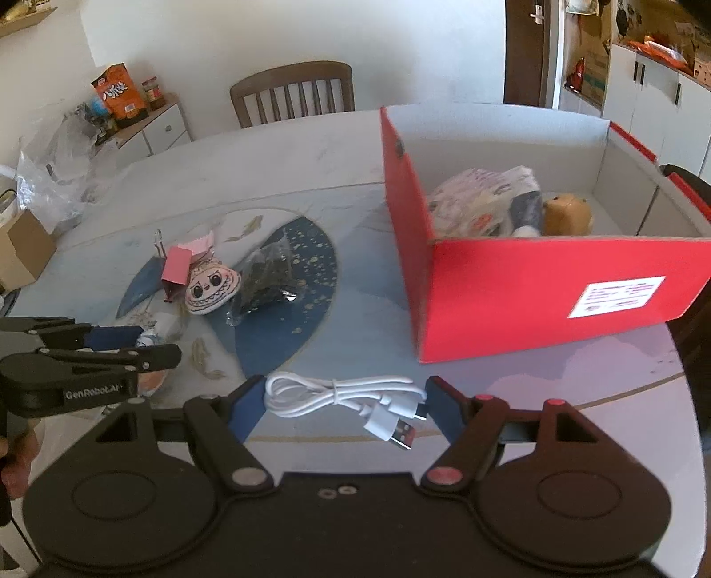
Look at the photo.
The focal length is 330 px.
the spot at (x=391, y=255) observed depth ... 297 mm
the spot at (x=77, y=247) observed depth ... 418 mm
the spot at (x=77, y=275) observed depth ... 364 mm
